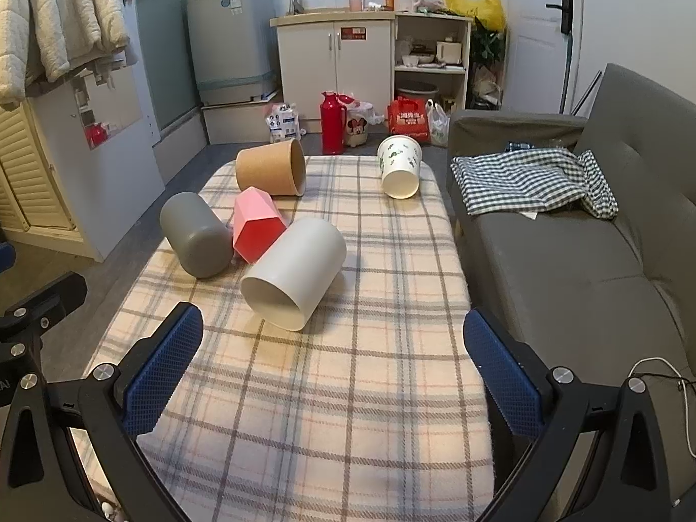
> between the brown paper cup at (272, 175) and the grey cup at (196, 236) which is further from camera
The brown paper cup.
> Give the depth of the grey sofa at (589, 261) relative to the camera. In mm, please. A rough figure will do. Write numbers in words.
Five hundred seventy-four millimetres.
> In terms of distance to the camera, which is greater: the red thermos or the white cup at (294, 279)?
The red thermos.
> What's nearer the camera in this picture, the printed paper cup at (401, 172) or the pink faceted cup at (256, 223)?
The pink faceted cup.
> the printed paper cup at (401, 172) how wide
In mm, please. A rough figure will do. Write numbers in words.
Sixty-one millimetres.
